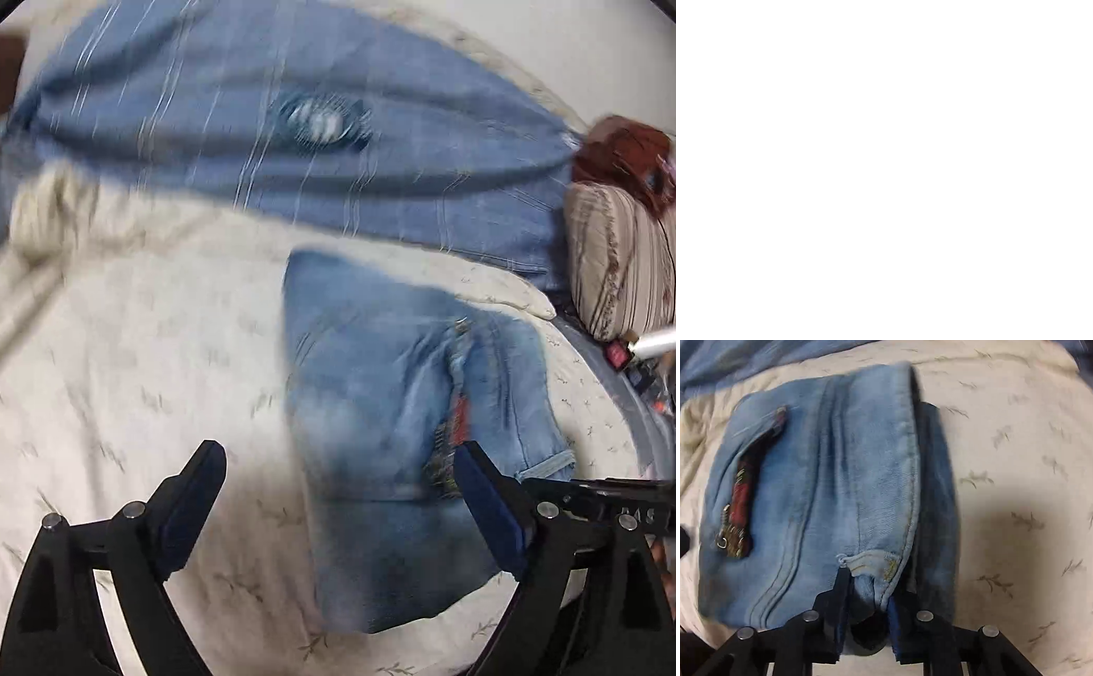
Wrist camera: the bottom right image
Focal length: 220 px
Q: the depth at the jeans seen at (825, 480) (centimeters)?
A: 13.5 cm
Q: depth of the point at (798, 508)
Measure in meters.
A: 0.133 m
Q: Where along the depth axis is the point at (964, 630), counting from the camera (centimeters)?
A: 7.1 cm
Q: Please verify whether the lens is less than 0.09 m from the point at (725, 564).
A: No
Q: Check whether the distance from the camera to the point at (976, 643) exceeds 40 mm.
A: Yes
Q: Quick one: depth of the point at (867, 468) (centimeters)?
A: 12.3 cm
